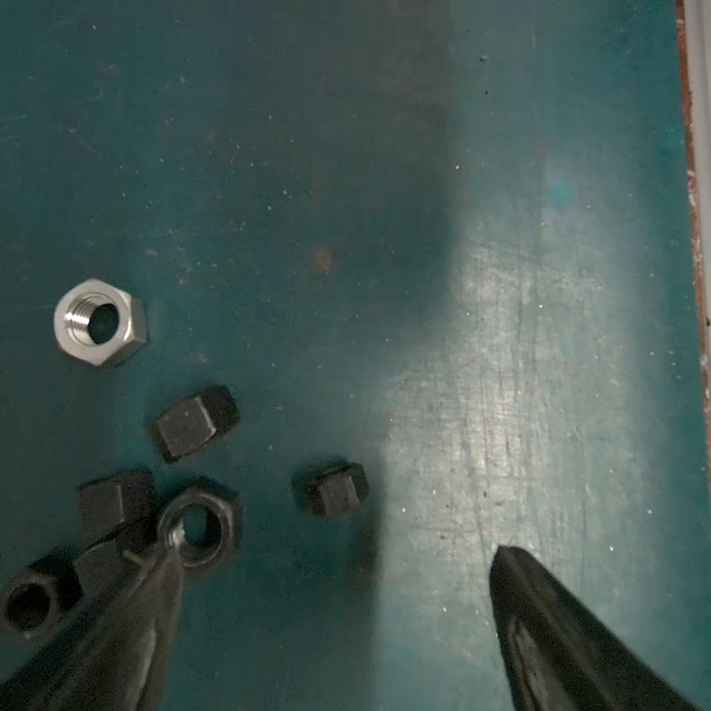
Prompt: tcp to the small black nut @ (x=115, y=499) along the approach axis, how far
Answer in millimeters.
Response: Roughly 19 mm ahead of the tips.

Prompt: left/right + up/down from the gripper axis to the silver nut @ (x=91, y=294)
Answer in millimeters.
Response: Move the gripper 76 mm left and 45 mm up.

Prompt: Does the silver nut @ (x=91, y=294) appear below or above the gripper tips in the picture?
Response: The silver nut @ (x=91, y=294) appears above the gripper tips in the picture.

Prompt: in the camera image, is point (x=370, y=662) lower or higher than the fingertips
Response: Point (x=370, y=662) is lower in the camera image.

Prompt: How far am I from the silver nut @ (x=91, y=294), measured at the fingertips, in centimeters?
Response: It measures 10.4 cm.

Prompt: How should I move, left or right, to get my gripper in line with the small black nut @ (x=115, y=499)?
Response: Easy: left.

